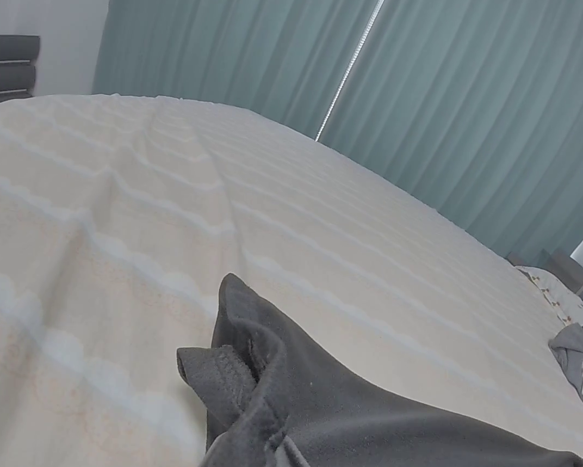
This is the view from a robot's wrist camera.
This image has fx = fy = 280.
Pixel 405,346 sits 220 mm from the camera.
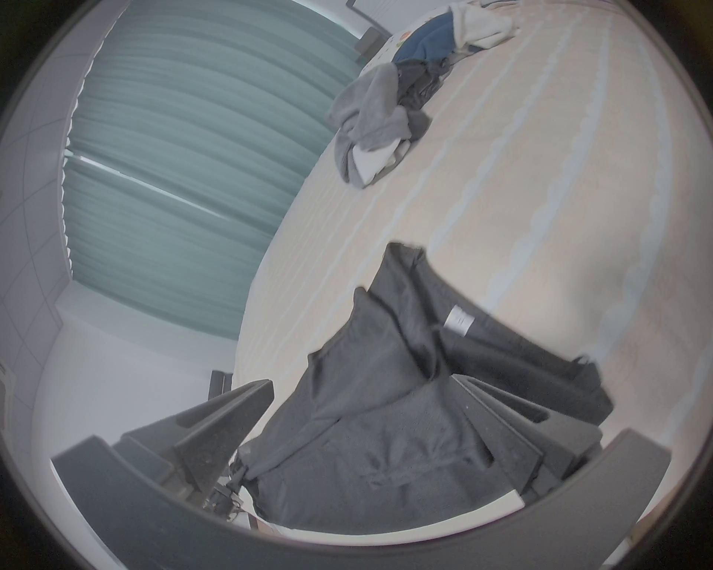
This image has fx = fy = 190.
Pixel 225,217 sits 1364 mm from the camera.
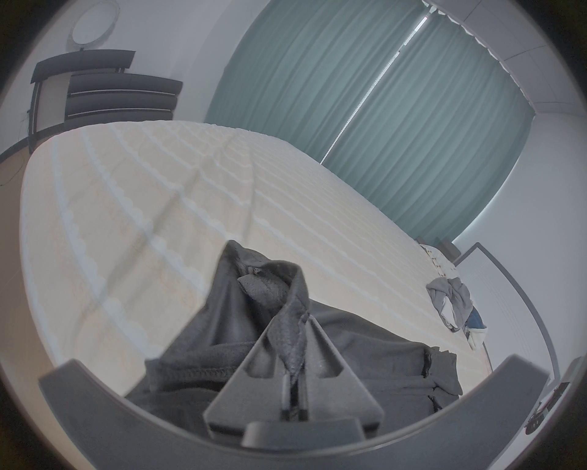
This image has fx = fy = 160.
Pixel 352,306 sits 233 mm from the camera.
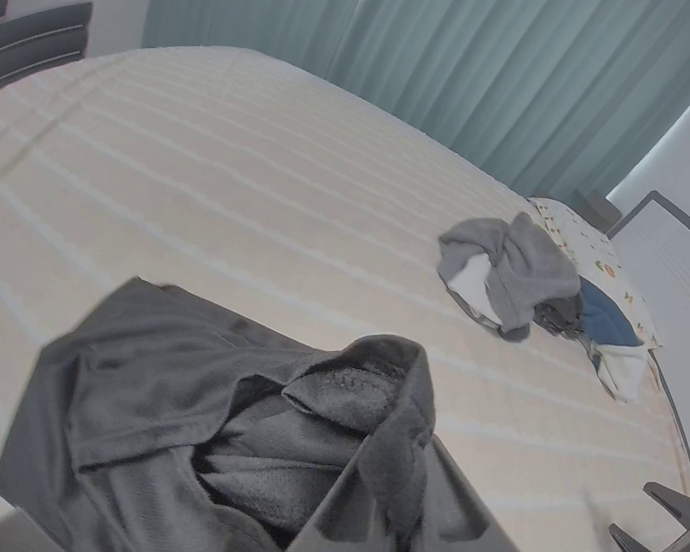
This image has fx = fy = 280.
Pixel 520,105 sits 1083 mm from the camera.
